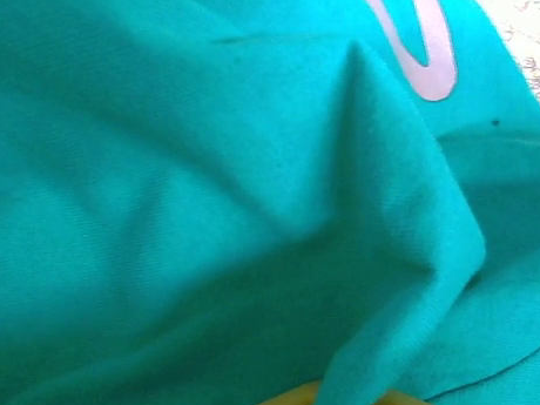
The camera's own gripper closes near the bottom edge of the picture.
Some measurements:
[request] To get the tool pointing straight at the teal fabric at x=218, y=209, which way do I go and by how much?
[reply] 2.5cm to the left, then 3.5cm up
